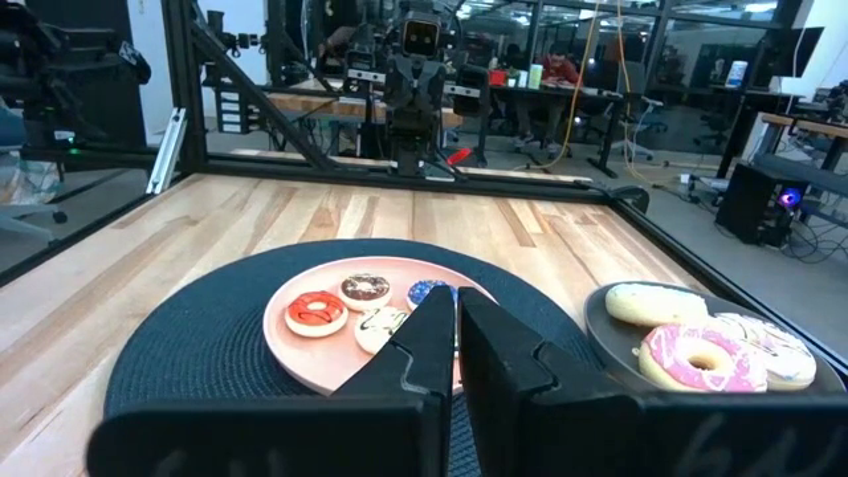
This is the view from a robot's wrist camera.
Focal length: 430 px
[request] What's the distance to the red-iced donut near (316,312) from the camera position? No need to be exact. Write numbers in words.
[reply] Thirty-six centimetres.
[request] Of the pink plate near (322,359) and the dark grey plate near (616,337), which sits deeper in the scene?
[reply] The dark grey plate.
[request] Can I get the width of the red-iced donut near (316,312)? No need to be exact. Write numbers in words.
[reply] Five centimetres.
